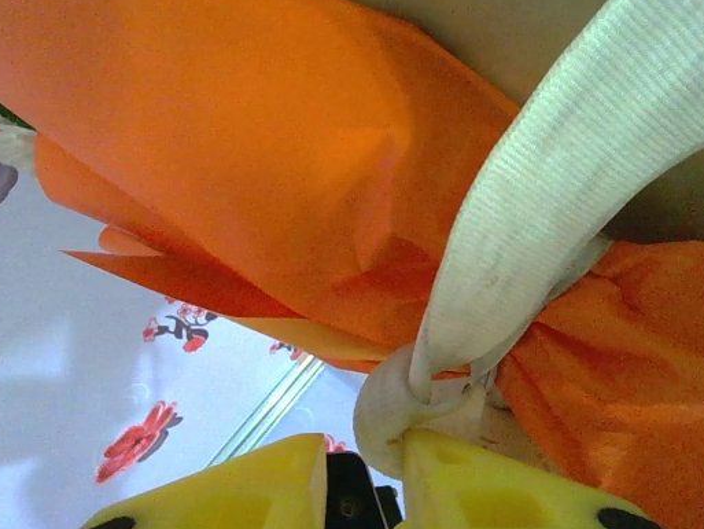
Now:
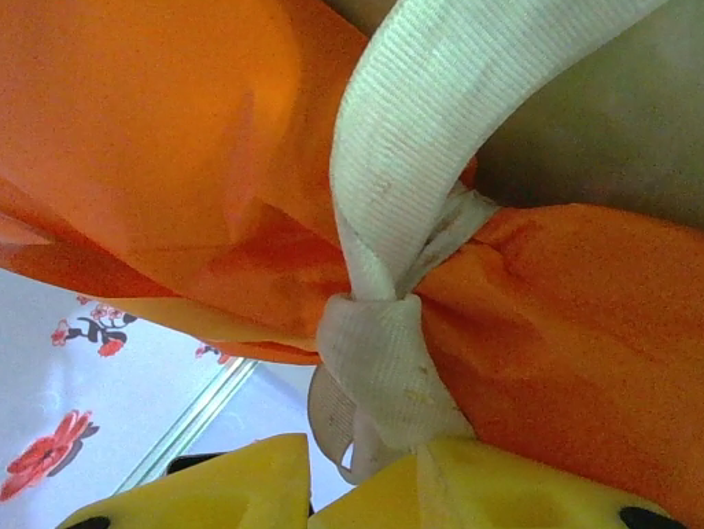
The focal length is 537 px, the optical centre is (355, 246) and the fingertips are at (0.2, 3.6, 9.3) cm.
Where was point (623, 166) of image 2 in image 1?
out of view
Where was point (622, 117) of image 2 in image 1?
out of view
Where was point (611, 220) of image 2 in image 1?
out of view
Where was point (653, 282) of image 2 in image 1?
out of view
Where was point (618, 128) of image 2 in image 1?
out of view
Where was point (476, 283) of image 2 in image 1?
[593, 313]
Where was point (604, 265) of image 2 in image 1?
out of view
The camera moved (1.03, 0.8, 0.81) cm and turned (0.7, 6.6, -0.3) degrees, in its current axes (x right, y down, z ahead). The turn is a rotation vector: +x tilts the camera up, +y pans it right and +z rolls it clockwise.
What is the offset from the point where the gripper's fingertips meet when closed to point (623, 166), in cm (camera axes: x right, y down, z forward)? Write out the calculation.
Match in image 1: out of view, so can't triangulate
Depth by eye ≈ 8.8 cm
Right of the camera = (x - centre x) · depth / focal length = (623 - 355) · 8.8 / 537 = 4.4 cm
Down from the camera = (y - centre y) · depth / focal length = (166 - 246) · 8.8 / 537 = -1.3 cm
Offset = (right, down, depth) - fingertips = (4.4, -1.3, 8.8) - (0.2, 3.6, 9.3) = (4.2, -4.9, -0.5) cm
If I closed now, would that point be between the fingertips? no
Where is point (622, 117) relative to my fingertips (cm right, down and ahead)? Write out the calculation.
Match in image 1: out of view, so can't triangulate
Depth by eye ≈ 8.2 cm
Right of the camera = (x - centre x) · depth / focal length = (622 - 355) · 8.2 / 537 = 4.1 cm
Down from the camera = (y - centre y) · depth / focal length = (117 - 246) · 8.2 / 537 = -2.0 cm
Offset = (right, down, depth) - fingertips = (4.1, -2.0, 8.2) - (0.2, 3.6, 9.3) = (3.9, -5.6, -1.1) cm
If I closed now, would that point be between the fingertips? no
